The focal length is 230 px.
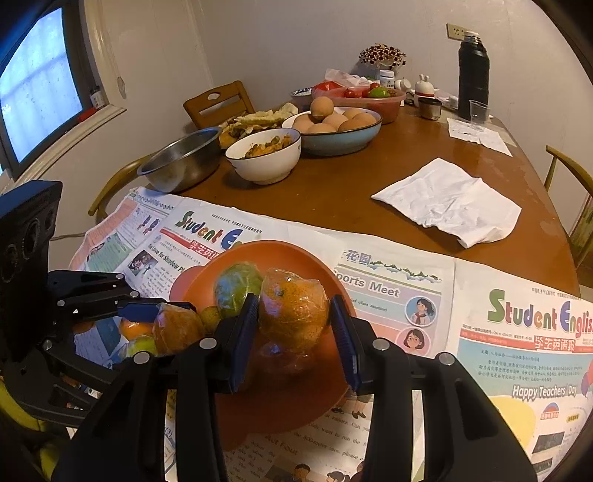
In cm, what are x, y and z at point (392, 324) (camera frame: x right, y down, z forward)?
(7.5, 6.0, 15.3)

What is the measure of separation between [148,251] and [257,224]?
0.543 feet

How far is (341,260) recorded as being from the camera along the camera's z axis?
0.656 feet

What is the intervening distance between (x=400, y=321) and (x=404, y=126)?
46.0cm

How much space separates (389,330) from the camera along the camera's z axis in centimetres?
15.0

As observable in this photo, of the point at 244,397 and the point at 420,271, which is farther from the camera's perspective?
the point at 420,271

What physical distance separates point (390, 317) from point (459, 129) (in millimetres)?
534

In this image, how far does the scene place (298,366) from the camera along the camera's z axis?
116 millimetres

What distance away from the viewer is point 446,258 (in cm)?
17.9

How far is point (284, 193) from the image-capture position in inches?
11.92

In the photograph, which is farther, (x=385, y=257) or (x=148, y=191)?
(x=148, y=191)

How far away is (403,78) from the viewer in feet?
2.302

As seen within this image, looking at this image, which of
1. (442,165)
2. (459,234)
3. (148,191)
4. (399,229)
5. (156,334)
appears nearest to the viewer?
(156,334)

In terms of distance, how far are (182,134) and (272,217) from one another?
1159 millimetres

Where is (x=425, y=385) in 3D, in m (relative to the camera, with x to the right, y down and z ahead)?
(0.049, 0.052, 0.062)

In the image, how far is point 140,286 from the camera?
0.228 metres

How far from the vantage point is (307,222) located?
0.253 metres

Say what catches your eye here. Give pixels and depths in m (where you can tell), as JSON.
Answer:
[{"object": "crumpled white cloth", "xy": [452, 202], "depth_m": 0.219}, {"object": "black flask", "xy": [473, 76]}, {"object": "plate", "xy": [289, 404], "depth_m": 0.118}, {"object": "plastic cup", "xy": [478, 111]}, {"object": "steel bowl", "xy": [184, 159], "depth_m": 0.322}]
